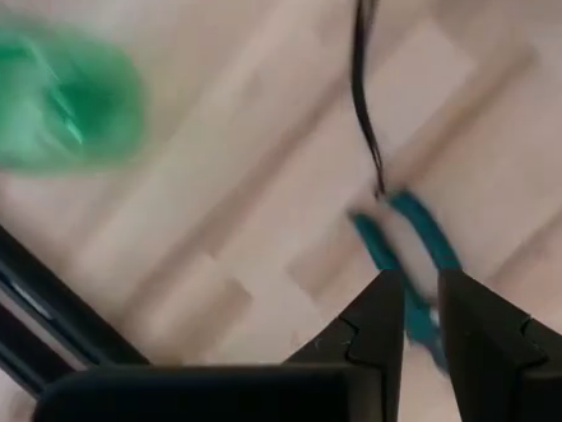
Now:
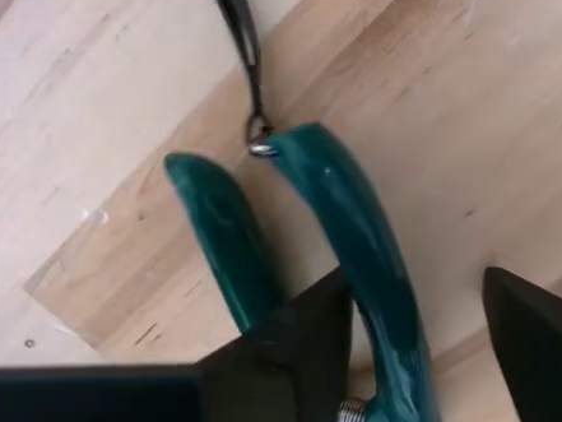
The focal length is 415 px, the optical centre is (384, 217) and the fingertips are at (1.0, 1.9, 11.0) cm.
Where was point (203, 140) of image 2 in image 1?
[356, 196]
